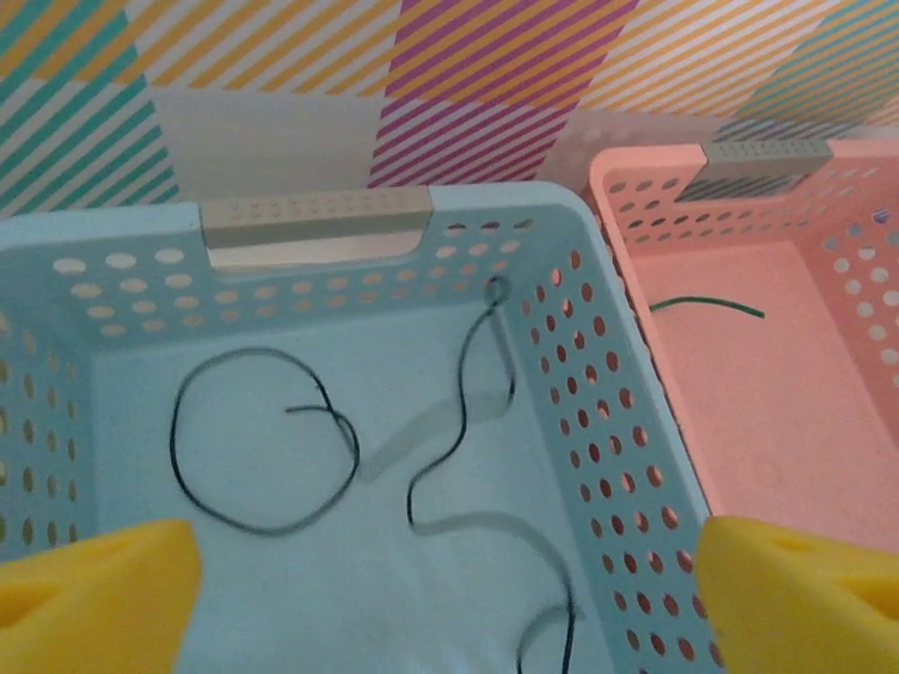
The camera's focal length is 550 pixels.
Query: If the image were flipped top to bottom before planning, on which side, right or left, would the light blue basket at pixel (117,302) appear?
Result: Left
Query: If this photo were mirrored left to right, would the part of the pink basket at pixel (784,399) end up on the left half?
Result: Yes
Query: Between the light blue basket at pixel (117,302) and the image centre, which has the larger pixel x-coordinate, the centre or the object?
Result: The centre
